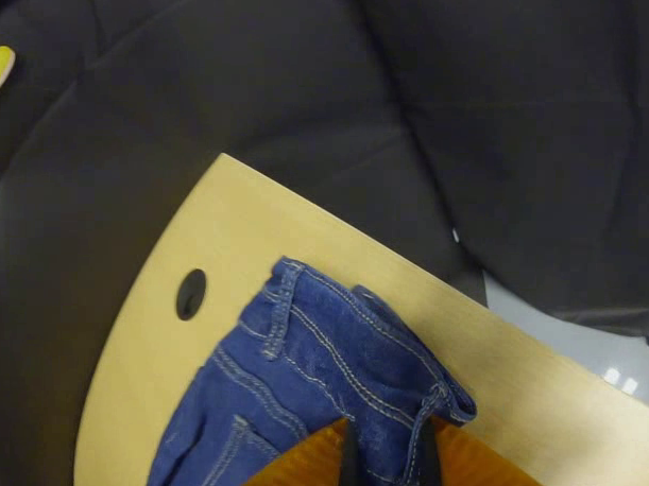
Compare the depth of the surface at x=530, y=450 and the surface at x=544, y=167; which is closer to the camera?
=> the surface at x=530, y=450
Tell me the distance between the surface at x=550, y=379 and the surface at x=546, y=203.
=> 35.5 cm
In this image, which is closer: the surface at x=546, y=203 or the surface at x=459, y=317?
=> the surface at x=459, y=317
